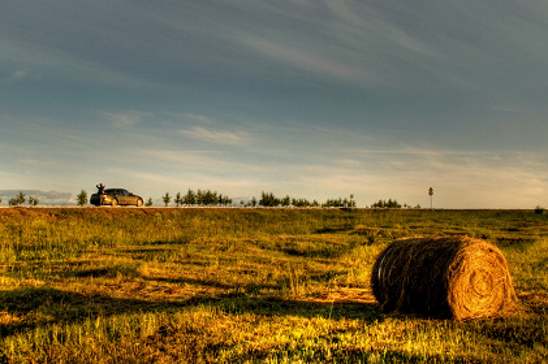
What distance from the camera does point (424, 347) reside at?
822 centimetres

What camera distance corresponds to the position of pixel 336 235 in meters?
30.6

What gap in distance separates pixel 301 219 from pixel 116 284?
35832 mm

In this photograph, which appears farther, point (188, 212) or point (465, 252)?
point (188, 212)

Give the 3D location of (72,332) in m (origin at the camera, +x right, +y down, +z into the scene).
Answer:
(-3.69, 2.76, 8.36)

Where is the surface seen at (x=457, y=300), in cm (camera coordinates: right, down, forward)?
(396, 261, 1080)

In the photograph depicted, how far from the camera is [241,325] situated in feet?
30.6

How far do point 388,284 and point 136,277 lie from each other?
302 inches

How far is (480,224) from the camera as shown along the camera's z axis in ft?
169

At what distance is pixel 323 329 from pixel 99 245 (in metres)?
16.2

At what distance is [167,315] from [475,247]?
7152mm

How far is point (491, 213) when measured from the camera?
71517 mm

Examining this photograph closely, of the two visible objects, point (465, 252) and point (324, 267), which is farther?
point (324, 267)

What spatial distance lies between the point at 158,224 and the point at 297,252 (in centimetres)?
1419

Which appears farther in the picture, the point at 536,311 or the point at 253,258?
the point at 253,258

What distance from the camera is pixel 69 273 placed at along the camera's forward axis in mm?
15047

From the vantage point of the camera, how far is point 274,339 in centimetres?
840

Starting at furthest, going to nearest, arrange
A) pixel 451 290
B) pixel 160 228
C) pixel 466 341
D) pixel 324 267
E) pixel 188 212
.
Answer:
pixel 188 212 > pixel 160 228 > pixel 324 267 > pixel 451 290 > pixel 466 341

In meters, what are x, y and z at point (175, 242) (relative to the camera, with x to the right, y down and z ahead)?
(-5.26, 3.23, 24.82)

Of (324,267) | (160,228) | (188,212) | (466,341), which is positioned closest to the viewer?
(466,341)

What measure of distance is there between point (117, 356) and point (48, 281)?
7.89 meters

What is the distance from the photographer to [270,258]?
19.7 meters

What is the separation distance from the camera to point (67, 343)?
7775 millimetres
